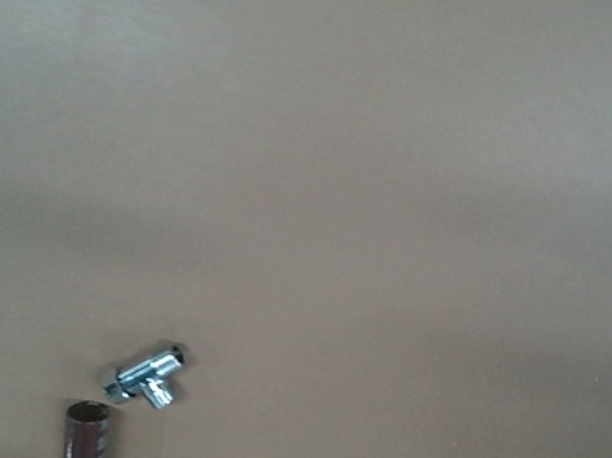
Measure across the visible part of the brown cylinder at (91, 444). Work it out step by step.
Real size ≈ 2.9 cm
Edges: (65, 443), (107, 446)
Size in pixels = √((107 − 65)² + (446 − 443)²) = 42 px
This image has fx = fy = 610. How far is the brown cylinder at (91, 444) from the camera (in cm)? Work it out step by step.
Distance from the camera = focal length × real size / size in pixels = 610 × 2.9 / 42 = 42.1 cm
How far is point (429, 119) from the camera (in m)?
0.390
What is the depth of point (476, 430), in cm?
45.2
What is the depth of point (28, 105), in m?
0.396
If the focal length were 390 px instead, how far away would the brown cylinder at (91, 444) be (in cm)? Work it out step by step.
Distance from the camera = focal length × real size / size in pixels = 390 × 2.9 / 42 = 26.9 cm
